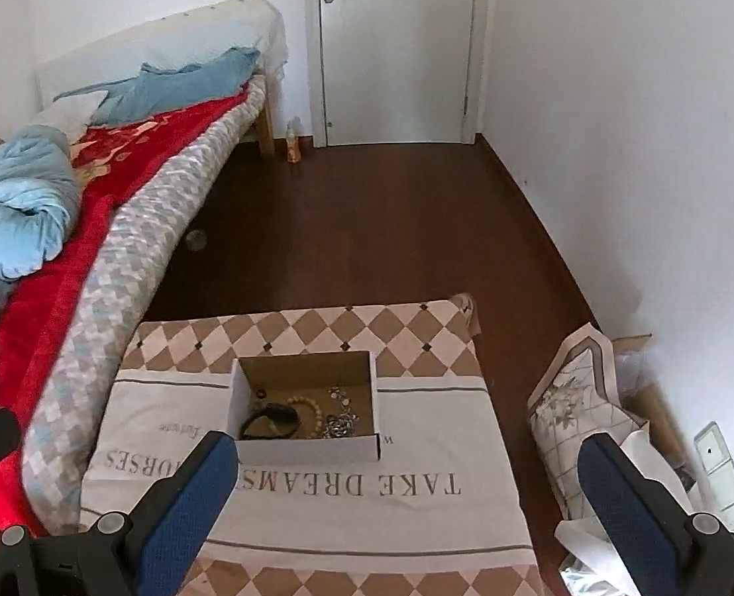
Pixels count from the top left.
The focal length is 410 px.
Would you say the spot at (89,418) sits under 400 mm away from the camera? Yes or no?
no
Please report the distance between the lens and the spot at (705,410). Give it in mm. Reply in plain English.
Measured from the camera, the spot at (705,410) is 609 mm away.
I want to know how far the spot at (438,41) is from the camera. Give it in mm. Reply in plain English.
From the viewpoint of this photo, the spot at (438,41) is 1831 mm away.
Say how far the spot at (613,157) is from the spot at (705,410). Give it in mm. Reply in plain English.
The spot at (705,410) lies at a distance from the spot at (613,157) of about 712 mm.
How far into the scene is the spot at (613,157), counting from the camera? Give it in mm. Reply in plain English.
The camera sees the spot at (613,157) at a depth of 935 mm.
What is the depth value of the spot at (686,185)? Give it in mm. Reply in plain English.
The spot at (686,185) has a depth from the camera of 654 mm.
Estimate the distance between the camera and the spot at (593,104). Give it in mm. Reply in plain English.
Seen from the camera, the spot at (593,104) lies at a depth of 993 mm.
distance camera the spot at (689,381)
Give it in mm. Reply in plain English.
The spot at (689,381) appears at a camera distance of 669 mm.
